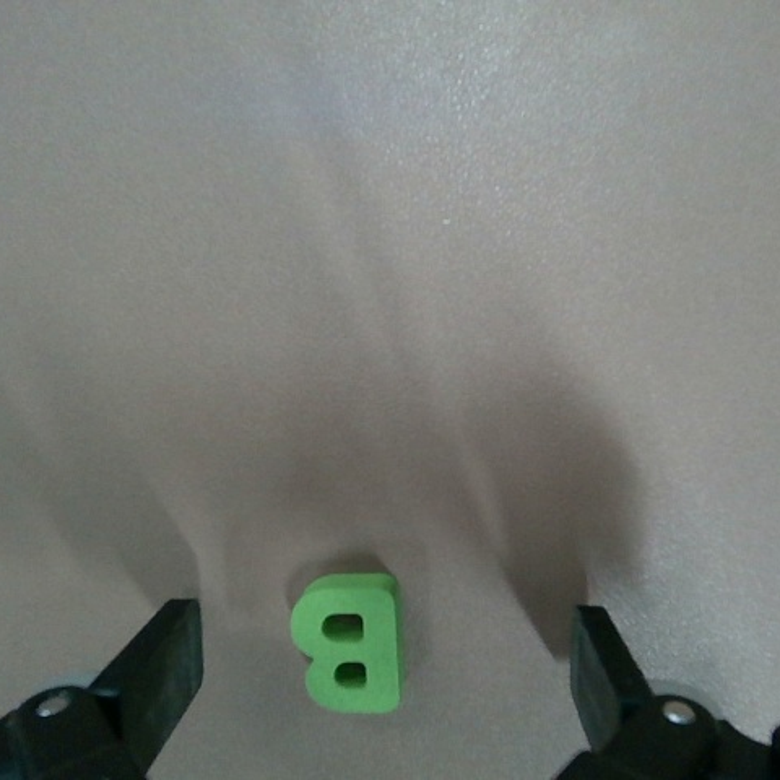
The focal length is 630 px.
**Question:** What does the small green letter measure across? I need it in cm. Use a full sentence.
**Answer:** The estimated width of the small green letter is 2.4 cm.

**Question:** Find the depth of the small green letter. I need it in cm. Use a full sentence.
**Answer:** The image puts the small green letter at a depth of 15.0 cm.

